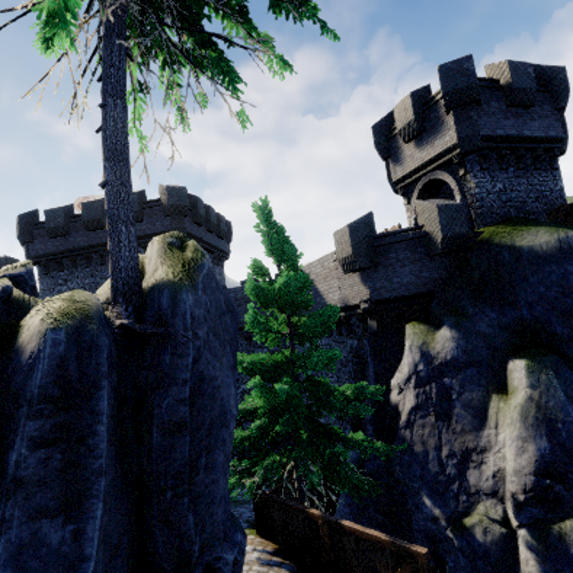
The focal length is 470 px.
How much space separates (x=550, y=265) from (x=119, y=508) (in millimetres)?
16239

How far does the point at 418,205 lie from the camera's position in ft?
59.0

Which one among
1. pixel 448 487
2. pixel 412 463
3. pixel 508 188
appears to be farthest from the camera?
pixel 508 188

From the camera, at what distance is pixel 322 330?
48.1 feet

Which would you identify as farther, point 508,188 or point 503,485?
point 508,188

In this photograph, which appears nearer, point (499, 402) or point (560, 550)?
point (560, 550)

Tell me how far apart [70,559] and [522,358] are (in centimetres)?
1376

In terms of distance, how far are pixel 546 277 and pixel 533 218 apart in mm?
3625

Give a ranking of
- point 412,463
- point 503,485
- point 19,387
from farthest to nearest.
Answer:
point 412,463 > point 503,485 > point 19,387

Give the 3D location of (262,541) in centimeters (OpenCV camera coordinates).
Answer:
(-68, 719, 1316)

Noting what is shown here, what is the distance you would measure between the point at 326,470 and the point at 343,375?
737 centimetres

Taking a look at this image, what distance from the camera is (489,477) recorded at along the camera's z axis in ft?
43.0

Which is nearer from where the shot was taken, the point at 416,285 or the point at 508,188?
the point at 416,285

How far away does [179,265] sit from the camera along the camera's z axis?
463 centimetres

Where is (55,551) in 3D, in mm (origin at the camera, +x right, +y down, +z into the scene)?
(-1376, 1581, 2784)

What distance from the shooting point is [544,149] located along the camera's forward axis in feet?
65.7

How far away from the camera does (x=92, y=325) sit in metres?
3.63

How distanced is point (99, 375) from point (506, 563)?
12980mm

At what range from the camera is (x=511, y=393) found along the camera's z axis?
45.3ft

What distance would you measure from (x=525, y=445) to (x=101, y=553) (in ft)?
41.1

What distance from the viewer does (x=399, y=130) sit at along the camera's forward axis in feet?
70.9

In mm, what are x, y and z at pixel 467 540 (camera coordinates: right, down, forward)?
(4930, 6895, 12702)

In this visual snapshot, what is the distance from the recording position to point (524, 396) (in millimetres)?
13201
